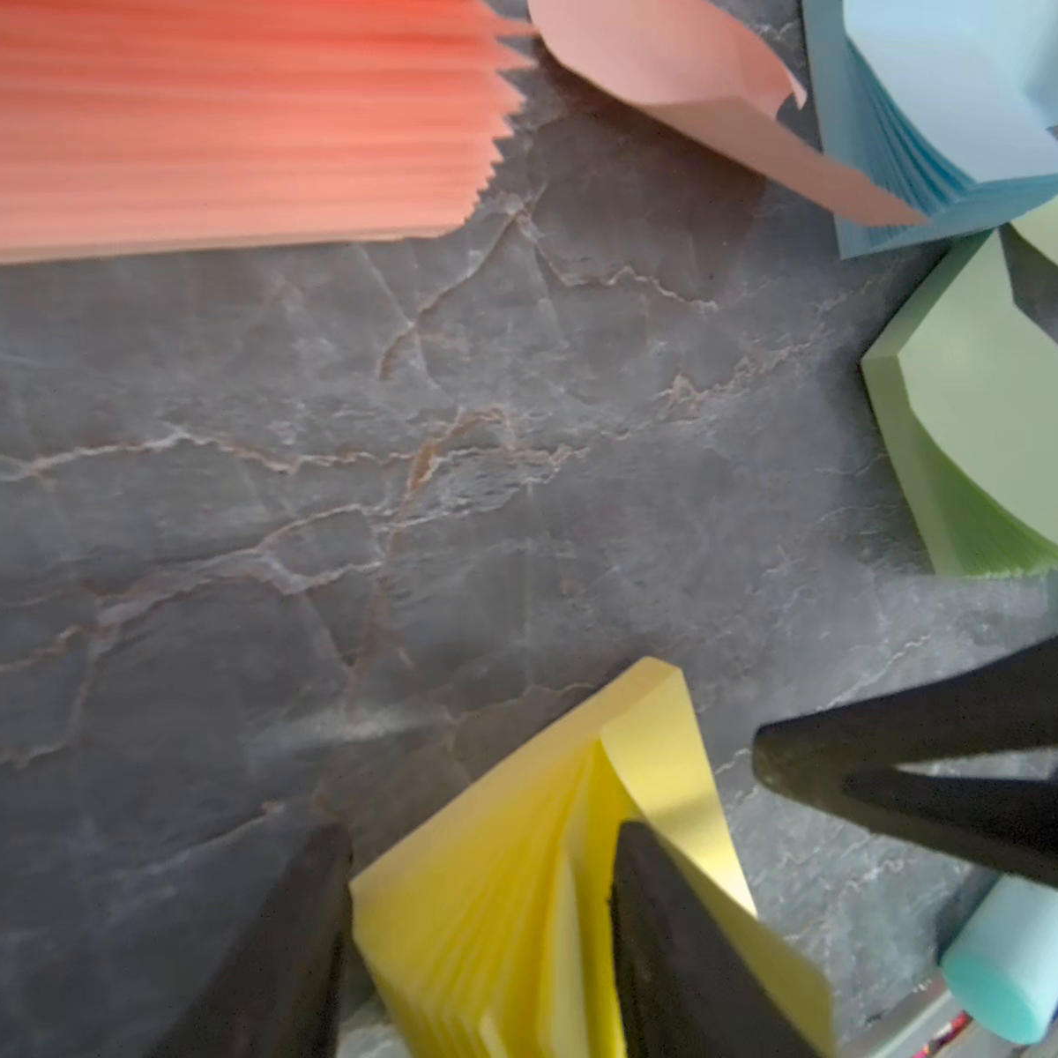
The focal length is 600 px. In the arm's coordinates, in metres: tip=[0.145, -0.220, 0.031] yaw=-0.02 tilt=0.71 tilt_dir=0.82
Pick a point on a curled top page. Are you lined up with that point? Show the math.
Curled top page: pixel (669, 56)
Going straight down, the gripper lands at: (426, 820)
Error right in the picture: about 0.053 m
Error up in the picture: about 0.146 m
Picture right, in the arm's axes = (cos(yaw), sin(yaw)) = (cos(-0.02), sin(-0.02)) = (1.000, -0.020)
Picture up, in the arm's axes = (-sin(yaw), cos(yaw)) = (0.020, 1.000)
Move = error right * picture right + error up * picture up = 0.053 * (1.000, -0.020) + 0.146 * (0.020, 1.000) = (0.056, 0.145) m
New position = tip + move = (0.145, -0.220) + (0.056, 0.145) = (0.201, -0.075) m
Distance to move = sqrt(0.056^2 + 0.145^2) = 0.155 m
Lined up (within 0.02 m)? 0.155 >= 0.02, so no
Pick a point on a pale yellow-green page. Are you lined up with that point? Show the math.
Pale yellow-green page: pixel (1022, 420)
Going straight down, the gripper lands at: (426, 820)
Error right in the picture: about 0.187 m
Error up in the picture: about 0.081 m
Picture right, in the arm's axes = (cos(yaw), sin(yaw)) = (cos(-0.02), sin(-0.02)) = (1.000, -0.020)
Picture up, in the arm's axes = (-sin(yaw), cos(yaw)) = (0.020, 1.000)
Move = error right * picture right + error up * picture up = 0.187 * (1.000, -0.020) + 0.081 * (0.020, 1.000) = (0.189, 0.077) m
New position = tip + move = (0.145, -0.220) + (0.189, 0.077) = (0.334, -0.143) m
Distance to move = sqrt(0.189^2 + 0.077^2) = 0.204 m
Lined up (within 0.02 m)? 0.204 >= 0.02, so no
